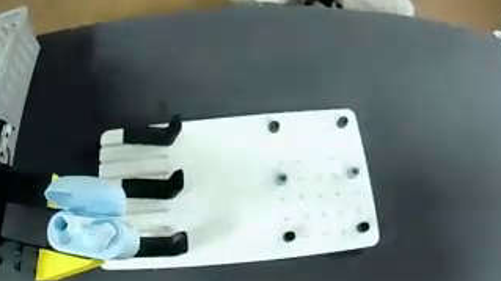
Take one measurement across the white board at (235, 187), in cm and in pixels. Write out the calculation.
Physical size ~ 15.7 cm
Edges: (228, 119), (243, 262)
Size in the image = sqrt((243 - 228)**2 + (262 - 119)**2) = 144 px
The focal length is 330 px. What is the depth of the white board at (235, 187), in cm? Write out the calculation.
Distance from the camera = focal length * physical size / size in the image = 330 * 15.7 / 144 = 36.0 cm
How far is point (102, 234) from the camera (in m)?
0.163
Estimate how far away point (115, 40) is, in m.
0.421
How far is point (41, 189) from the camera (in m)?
0.183
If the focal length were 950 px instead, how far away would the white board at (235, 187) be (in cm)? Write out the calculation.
Distance from the camera = focal length * physical size / size in the image = 950 * 15.7 / 144 = 103.6 cm
